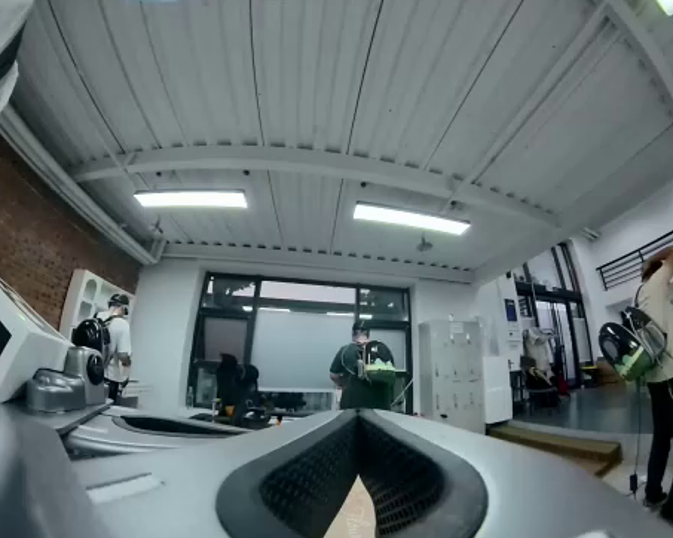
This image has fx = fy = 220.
How far off is point <394, 133> from point <345, 326> in m? Leave out the unit.
2.80

Depth reading at point <219, 269> in m? Leave out the unit.
3.66

Is the gap between the camera and point <499, 186> smaller than 4 m? Return a boolean.
True

Camera distance of point <473, 208> in m? Leave out the unit.
2.35

Next, the distance between point <499, 186> and point <219, 269>. [m] Leave out the unit.
4.13

Report the point-to-point distance between point <456, 179> and point <470, 205>. [m] Leave out the unit.
0.49

